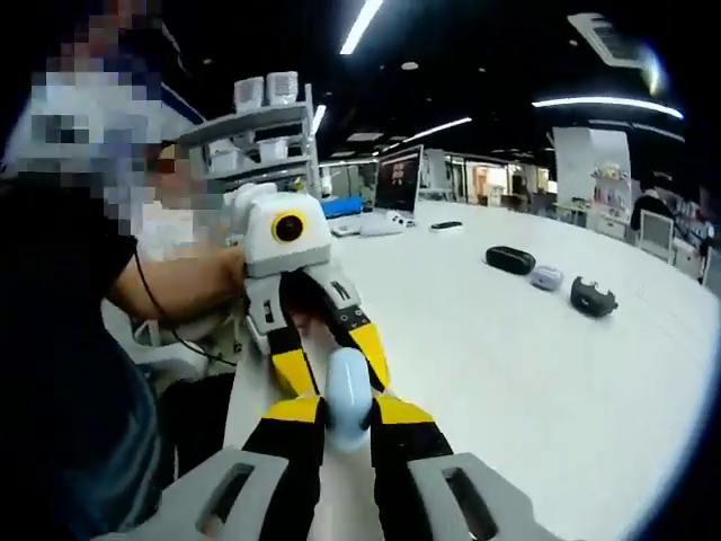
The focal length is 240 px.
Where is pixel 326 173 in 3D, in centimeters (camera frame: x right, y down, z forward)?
(-66.3, -293.6, 566.3)

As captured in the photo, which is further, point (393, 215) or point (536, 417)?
point (393, 215)

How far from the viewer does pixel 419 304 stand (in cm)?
26.2

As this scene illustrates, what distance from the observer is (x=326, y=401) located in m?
0.099

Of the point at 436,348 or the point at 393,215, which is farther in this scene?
the point at 393,215

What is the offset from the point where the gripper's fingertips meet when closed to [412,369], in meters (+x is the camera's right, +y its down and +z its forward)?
(0.036, 0.009, 0.045)

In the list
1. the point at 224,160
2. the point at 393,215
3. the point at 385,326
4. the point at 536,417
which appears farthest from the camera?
the point at 224,160

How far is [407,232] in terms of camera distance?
61.4cm

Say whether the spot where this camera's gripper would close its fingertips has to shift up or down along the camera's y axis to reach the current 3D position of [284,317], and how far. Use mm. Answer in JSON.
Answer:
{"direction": "up", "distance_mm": 32}

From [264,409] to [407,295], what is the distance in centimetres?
20.7

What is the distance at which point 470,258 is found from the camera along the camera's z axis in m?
0.382

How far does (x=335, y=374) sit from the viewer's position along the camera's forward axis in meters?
0.107

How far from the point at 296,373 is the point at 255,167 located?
2.174 m

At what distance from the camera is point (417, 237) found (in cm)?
56.1

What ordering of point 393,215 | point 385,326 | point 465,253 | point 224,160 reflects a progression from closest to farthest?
point 385,326
point 465,253
point 393,215
point 224,160

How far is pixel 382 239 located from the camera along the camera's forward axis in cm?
56.9

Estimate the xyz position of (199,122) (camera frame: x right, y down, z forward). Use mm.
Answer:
(-2192, -2370, 2296)

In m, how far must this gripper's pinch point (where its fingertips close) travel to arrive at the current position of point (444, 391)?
0.059

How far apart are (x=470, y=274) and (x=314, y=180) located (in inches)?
80.67

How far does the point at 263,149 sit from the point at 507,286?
7.571ft

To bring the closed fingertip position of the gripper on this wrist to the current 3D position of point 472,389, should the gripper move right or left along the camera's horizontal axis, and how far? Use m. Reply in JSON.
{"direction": "right", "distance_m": 0.074}

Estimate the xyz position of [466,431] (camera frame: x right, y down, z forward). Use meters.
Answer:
(0.069, 0.087, 0.112)

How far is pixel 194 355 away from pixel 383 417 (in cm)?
42.6

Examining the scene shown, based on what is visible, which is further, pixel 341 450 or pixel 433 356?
pixel 433 356

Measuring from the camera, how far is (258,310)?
171mm

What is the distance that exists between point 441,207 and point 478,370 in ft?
3.616

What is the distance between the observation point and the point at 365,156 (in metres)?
5.512
